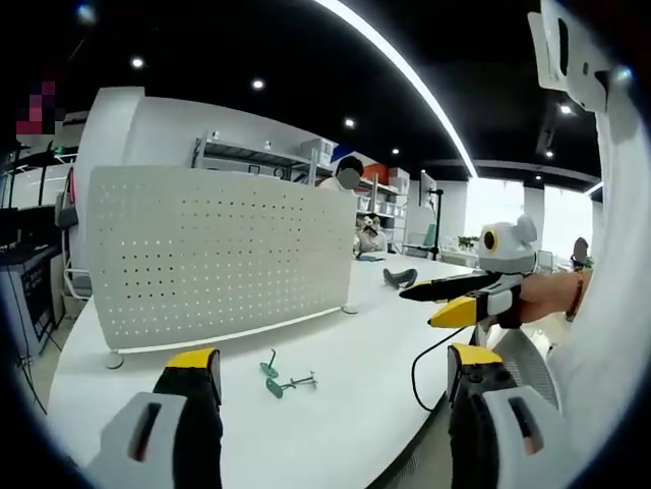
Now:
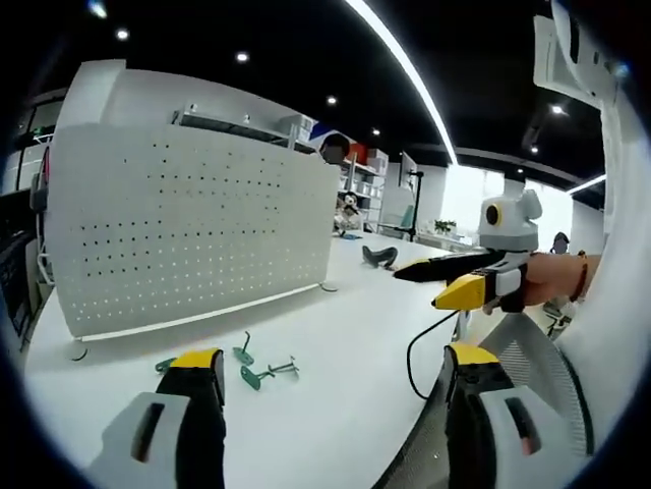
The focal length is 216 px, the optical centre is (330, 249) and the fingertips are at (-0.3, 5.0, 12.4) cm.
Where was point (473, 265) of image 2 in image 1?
[471, 286]
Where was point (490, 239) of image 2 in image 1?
[488, 262]
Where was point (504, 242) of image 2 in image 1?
[499, 265]
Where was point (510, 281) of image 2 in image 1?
[501, 302]
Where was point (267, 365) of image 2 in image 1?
[290, 378]
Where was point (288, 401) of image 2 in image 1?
[306, 410]
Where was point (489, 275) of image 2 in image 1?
[481, 297]
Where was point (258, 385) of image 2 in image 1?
[281, 395]
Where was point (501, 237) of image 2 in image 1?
[498, 261]
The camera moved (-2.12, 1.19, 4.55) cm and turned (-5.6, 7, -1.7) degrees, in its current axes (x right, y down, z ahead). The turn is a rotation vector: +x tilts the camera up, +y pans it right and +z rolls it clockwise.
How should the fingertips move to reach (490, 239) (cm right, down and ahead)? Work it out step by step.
In image 1: (488, 262)
Lens distortion: noticeable, but triangulation still works here
With the camera's turn undone = (488, 262) rotated by (5.6, -7, 1.7) degrees = (450, 245)
Disparity in x = 450 - 490 = -40 px
Pixels from centre = 450 - 330 = 120 px
Depth = (focal length × move right - pixels from centre × move ahead) / disparity = (216 × (-2.12) - 120 × 4.55) / (-40) = (-457.92 - 546) / (-40) = -1003.92 / (-40) = 25.1 cm
Right of the camera ≈ 23.4 cm
Down from the camera ≈ -1.4 cm
From the fingertips = (right, down, depth) - fingertips = (23.4, -1.4, 25.1) - (-0.3, 5.0, 12.4) = (23.7, -6.4, 12.7) cm
Between the fingers? no
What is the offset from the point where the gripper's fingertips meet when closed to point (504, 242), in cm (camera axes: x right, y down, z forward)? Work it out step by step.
In image 1: (499, 265)
Lens distortion: too large to triangulate
Depth ≈ 22.0 cm
Right of the camera ≈ 23.3 cm
Down from the camera ≈ -0.9 cm
From the fingertips = (right, down, depth) - fingertips = (23.3, -0.9, 22.0) - (-0.3, 5.0, 12.4) = (23.6, -5.9, 9.6) cm
Between the fingers? no
